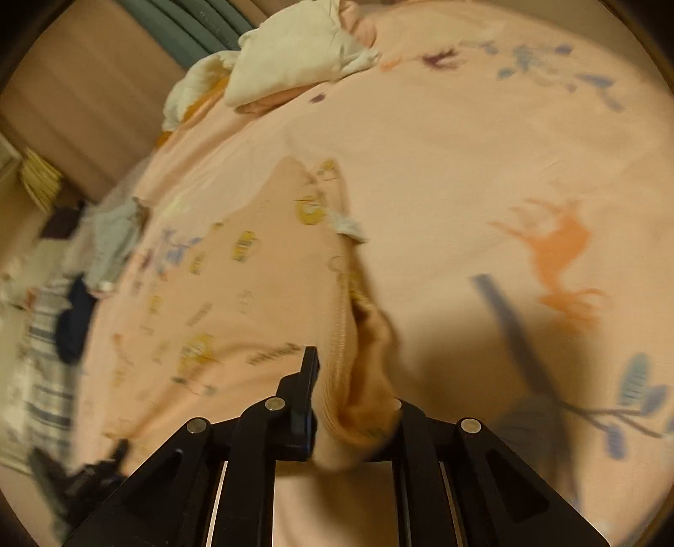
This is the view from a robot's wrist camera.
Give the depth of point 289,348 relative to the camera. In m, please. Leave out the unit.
0.129
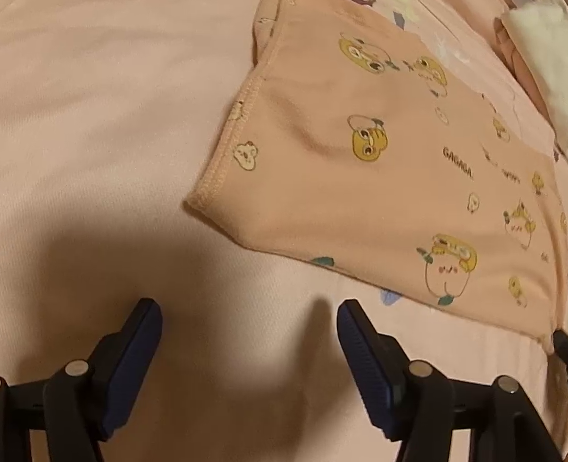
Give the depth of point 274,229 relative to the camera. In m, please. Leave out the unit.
0.133
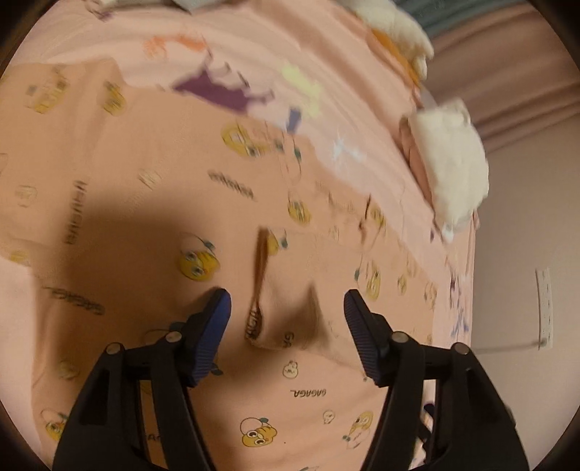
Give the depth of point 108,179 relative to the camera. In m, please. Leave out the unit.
0.090
